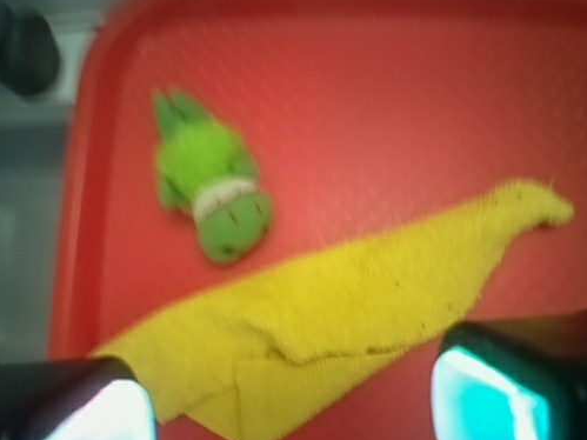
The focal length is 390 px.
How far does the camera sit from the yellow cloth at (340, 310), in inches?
I'd say 6.2 inches.
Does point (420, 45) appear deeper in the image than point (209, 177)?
Yep
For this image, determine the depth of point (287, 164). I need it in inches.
Depth: 7.6 inches.
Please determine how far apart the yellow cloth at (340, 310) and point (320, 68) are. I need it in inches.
4.8 inches or so.
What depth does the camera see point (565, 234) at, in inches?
About 6.8 inches.
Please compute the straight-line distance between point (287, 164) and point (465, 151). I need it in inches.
The distance is about 3.4 inches.
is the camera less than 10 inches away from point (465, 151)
Yep
